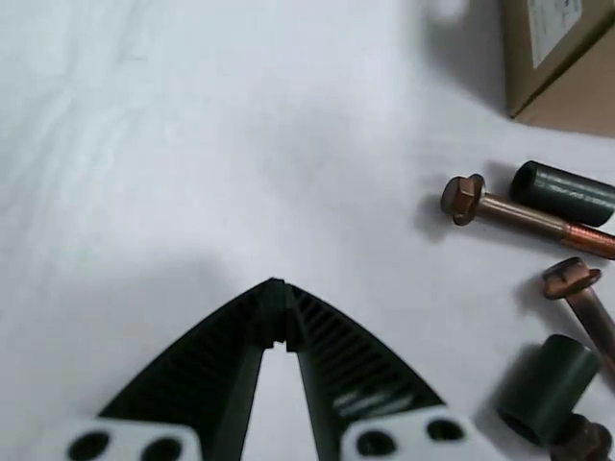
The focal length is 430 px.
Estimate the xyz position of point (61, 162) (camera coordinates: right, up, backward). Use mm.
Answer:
(-89, 24, -158)

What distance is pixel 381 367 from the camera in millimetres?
96

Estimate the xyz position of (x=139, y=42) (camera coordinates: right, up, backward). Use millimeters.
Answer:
(-69, 77, -178)

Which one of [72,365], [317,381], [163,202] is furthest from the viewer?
[163,202]

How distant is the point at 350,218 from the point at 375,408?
9.0 cm

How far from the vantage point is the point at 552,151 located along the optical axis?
0.186 meters

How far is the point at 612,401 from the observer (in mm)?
155

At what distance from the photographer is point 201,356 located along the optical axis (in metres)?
0.099

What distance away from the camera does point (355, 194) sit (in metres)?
0.168

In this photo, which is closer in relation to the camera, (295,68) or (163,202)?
(163,202)

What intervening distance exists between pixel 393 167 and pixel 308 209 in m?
0.040

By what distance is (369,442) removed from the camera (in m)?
0.075

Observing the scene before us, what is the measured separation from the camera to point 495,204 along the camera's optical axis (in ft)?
0.526

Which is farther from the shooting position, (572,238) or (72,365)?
(572,238)

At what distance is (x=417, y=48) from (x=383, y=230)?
3.52 inches

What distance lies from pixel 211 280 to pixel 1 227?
73 millimetres

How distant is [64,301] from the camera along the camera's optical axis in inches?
5.63

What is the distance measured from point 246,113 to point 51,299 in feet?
0.316

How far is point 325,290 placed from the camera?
155 millimetres

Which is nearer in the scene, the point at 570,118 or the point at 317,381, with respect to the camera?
the point at 317,381

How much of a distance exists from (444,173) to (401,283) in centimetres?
5.1

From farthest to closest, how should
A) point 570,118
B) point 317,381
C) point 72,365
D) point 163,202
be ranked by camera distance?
point 570,118 → point 163,202 → point 72,365 → point 317,381

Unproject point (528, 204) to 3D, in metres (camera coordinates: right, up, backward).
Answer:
(0.084, 0.010, -0.166)
